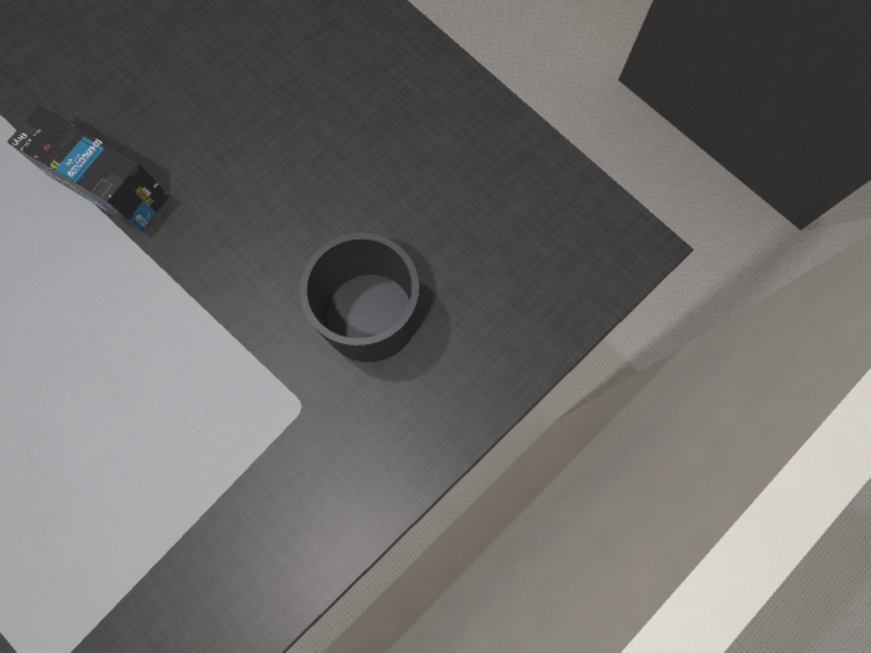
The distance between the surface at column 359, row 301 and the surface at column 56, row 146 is 0.246 meters.
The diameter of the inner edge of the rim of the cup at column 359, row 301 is 0.069 meters.
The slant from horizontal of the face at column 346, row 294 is 1 deg.
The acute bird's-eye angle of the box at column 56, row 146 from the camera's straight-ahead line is 58 deg.
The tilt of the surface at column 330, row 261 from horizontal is 88 deg.
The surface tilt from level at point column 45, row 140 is 0 deg.
